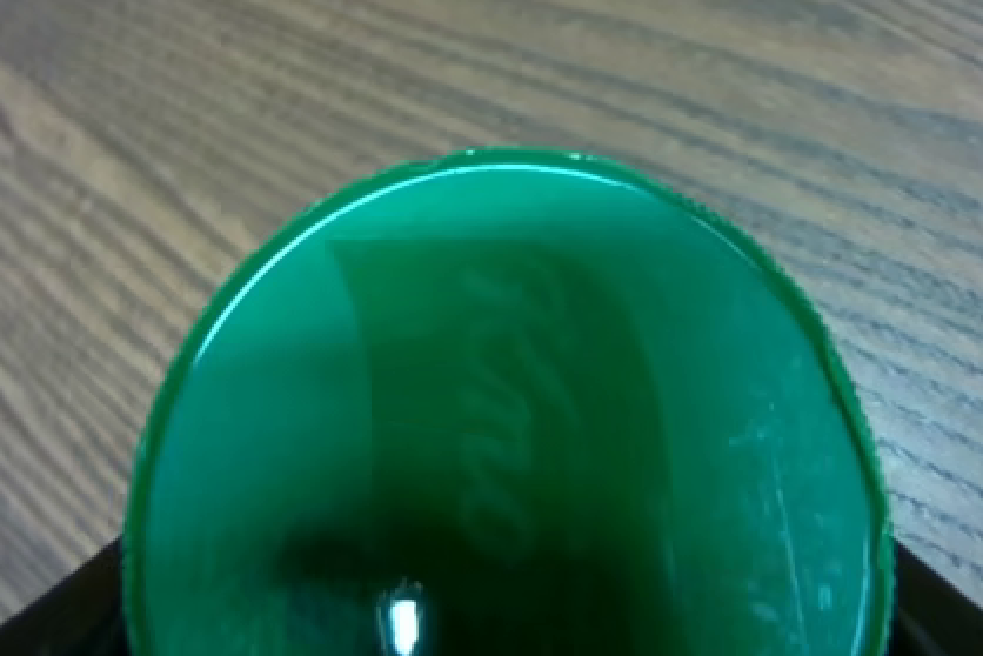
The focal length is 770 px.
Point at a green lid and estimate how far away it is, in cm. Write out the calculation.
Pixel: (509, 443)
Edges: (156, 406), (857, 406)
Span in the image = 857 - 156 = 701 px
Actual span ~ 5.8 cm
Depth = focal length * actual span / span in the image = 770 * 5.8 / 701 = 6.4 cm
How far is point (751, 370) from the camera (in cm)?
6.6
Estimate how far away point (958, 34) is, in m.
0.17
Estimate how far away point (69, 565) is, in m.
0.15
